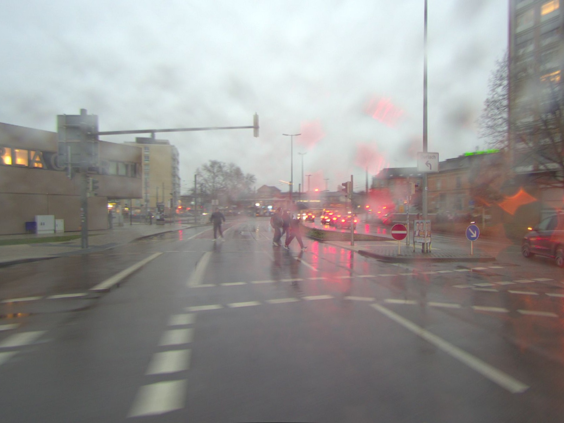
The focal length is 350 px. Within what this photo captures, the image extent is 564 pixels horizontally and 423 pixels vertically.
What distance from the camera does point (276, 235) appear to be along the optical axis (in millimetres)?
17539

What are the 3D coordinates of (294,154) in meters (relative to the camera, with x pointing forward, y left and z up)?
(70.44, -2.65, 11.02)

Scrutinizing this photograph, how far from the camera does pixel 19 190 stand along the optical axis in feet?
81.6

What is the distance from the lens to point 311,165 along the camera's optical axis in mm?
70517

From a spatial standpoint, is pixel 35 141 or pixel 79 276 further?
pixel 35 141

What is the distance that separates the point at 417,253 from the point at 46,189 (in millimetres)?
26913

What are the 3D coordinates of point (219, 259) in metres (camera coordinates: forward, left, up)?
(19.02, 3.42, -2.57)

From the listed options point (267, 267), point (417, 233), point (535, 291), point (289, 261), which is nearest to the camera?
point (535, 291)

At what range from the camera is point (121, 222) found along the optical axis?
135 ft

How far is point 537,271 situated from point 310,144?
6206 cm

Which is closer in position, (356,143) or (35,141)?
(356,143)

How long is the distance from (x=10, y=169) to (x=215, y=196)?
29336mm

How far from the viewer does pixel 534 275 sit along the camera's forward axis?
8.95 meters

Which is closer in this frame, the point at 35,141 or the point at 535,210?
the point at 35,141

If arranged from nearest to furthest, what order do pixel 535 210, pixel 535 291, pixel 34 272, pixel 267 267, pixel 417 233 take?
pixel 535 291 < pixel 417 233 < pixel 267 267 < pixel 34 272 < pixel 535 210

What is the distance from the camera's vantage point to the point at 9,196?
2432cm

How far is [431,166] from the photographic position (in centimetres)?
1384

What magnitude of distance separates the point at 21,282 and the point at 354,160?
25248 millimetres

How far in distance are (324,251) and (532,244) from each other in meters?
7.23

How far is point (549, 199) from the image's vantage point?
41.6 metres

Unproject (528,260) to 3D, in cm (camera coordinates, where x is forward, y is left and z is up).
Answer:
(1201, -850, -161)

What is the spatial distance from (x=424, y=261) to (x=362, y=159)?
4153mm

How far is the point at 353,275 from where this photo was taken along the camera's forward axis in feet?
42.5
